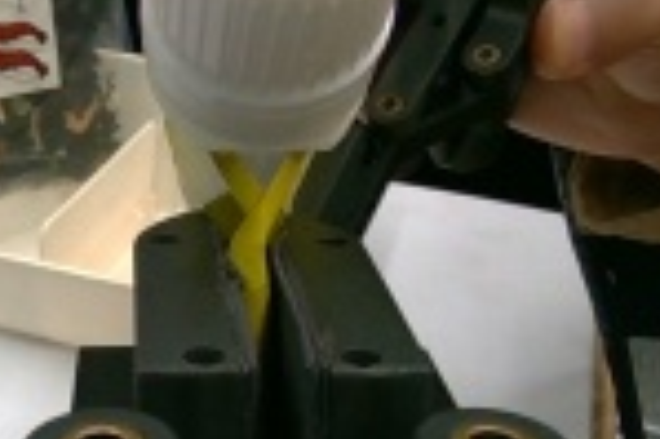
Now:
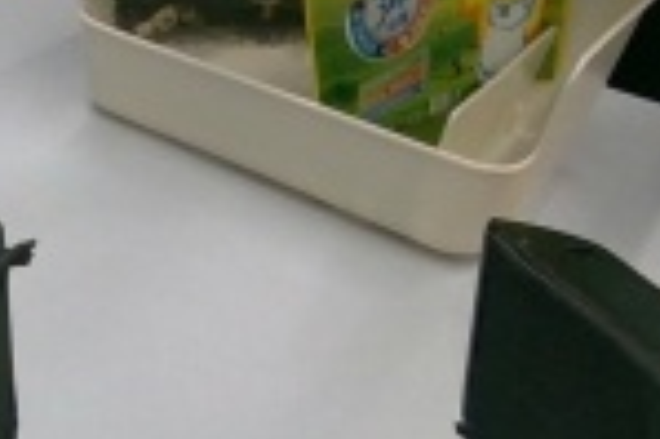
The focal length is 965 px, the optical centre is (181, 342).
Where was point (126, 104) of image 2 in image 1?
out of view
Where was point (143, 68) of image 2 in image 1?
out of view
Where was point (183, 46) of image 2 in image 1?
out of view
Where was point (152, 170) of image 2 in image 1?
out of view
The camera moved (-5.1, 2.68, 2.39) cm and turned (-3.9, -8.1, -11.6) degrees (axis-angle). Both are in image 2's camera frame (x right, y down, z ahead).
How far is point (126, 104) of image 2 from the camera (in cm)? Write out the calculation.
Match in image 1: out of view, so can't triangulate
Depth by eye: about 45.9 cm
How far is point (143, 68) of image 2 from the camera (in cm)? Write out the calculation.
Match in image 1: out of view, so can't triangulate
Depth by eye: about 43.8 cm
